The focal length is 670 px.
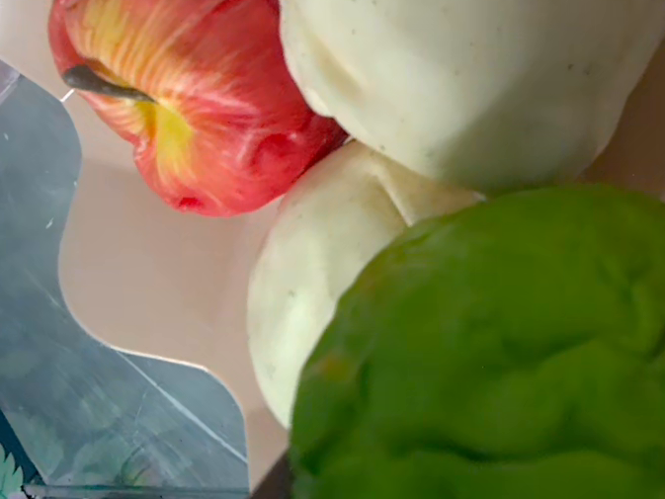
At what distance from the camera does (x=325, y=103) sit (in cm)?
10.9

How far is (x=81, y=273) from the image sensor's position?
0.760 feet

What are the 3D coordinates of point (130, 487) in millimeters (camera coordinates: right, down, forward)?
(-132, 152, 576)

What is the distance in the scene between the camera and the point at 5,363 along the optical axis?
0.669 m

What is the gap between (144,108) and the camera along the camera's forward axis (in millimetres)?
144

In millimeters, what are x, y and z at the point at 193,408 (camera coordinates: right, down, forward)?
(-69, 77, 423)

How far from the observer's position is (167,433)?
18.58 inches

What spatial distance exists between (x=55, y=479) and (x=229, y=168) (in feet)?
2.180

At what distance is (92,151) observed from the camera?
0.740ft

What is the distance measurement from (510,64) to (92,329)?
0.180 meters

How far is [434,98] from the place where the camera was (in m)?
0.092

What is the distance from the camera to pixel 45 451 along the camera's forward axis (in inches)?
27.95

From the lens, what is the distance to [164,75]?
130 millimetres

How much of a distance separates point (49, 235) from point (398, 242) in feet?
1.357

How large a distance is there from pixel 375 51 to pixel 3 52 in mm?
151

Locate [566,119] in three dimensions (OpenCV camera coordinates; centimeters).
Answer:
(3.4, -1.7, 9.1)
